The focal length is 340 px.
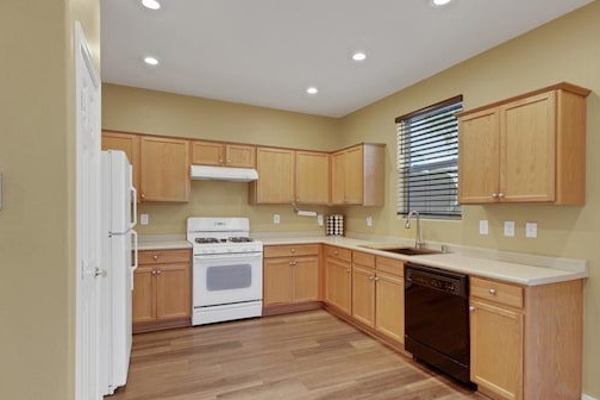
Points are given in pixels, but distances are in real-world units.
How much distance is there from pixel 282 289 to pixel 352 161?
189cm

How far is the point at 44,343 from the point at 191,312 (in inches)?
102

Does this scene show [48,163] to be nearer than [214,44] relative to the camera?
Yes

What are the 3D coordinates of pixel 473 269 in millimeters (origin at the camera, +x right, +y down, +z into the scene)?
(1249, 503, 2387)

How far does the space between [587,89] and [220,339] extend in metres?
3.69

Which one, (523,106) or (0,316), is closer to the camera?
(0,316)

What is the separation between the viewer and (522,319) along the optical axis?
205cm

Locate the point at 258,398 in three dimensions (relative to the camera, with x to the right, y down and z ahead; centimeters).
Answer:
(-29, 140, 235)

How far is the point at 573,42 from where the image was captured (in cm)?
239

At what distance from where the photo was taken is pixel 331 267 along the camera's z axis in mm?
4249

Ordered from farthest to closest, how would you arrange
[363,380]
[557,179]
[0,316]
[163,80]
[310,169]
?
1. [310,169]
2. [163,80]
3. [363,380]
4. [557,179]
5. [0,316]

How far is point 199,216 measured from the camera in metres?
4.42

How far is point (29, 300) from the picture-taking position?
1.29m

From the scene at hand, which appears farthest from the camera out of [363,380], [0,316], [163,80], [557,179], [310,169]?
[310,169]

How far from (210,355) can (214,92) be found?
2.98 metres

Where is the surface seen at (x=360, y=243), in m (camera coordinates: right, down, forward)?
(0.75, 0.55, 4.17)

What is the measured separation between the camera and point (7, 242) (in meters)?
1.27

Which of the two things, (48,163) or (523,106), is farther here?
(523,106)

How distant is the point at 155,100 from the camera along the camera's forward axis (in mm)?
4194

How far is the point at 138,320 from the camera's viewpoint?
11.6 ft

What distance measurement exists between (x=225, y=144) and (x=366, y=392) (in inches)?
126

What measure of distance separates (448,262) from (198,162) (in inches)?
119

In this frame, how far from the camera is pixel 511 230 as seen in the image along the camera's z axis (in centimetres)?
274
